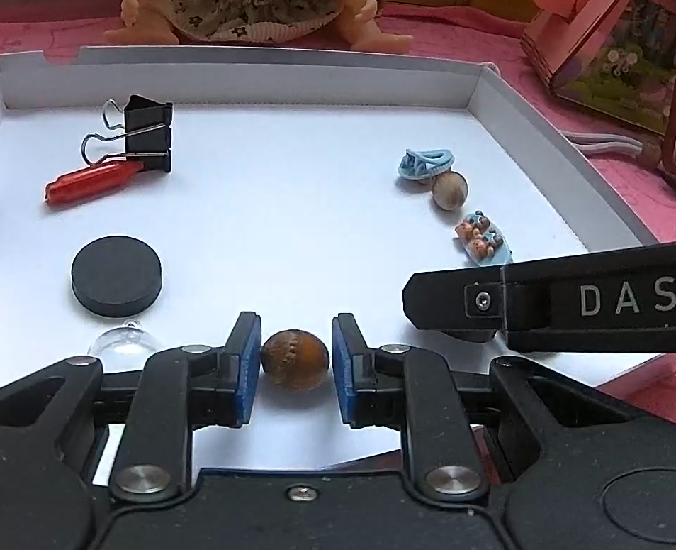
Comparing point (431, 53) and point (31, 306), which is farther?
point (431, 53)

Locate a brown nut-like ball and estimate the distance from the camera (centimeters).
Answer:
[295, 359], 15.7 centimeters

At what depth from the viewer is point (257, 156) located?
0.26 meters

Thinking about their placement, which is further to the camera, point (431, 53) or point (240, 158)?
point (431, 53)

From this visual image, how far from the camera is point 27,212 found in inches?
7.65

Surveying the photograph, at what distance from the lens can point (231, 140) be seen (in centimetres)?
26.2

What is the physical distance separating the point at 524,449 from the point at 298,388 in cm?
9.4

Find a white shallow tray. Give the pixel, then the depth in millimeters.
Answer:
(524, 120), 301 millimeters

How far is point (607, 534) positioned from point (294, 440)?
0.12 meters

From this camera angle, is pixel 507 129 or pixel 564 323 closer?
pixel 564 323

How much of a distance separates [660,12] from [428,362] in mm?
400

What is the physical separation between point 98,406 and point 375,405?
0.176ft

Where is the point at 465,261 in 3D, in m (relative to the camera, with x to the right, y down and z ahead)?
(0.059, -0.005, 0.238)

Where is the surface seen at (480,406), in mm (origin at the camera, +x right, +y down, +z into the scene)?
(28, 26, 98)

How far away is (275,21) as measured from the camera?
1.164 ft

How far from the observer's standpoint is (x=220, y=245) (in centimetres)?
21.1

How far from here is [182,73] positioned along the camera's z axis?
0.27 metres

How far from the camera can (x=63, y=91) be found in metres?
0.25

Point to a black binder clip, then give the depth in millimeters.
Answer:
(149, 134), 217 millimeters

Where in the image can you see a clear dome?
(124, 343)

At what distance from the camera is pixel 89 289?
6.73 inches
